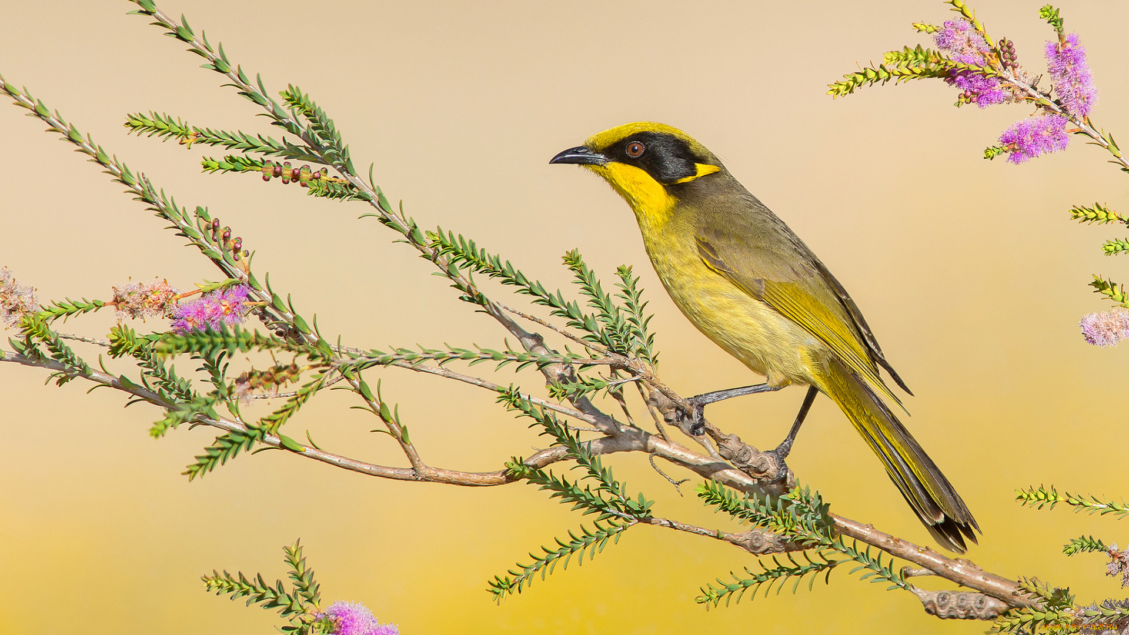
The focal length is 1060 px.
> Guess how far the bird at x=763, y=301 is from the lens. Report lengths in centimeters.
about 32.3 cm
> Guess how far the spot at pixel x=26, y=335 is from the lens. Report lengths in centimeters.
about 18.4 cm
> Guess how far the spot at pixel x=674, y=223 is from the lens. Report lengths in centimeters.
about 33.7 cm
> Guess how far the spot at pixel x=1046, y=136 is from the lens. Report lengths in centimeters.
about 20.0 cm
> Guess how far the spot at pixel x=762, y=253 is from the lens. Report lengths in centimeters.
about 33.5 cm
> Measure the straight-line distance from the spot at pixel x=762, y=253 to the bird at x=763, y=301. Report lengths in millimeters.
about 20 mm
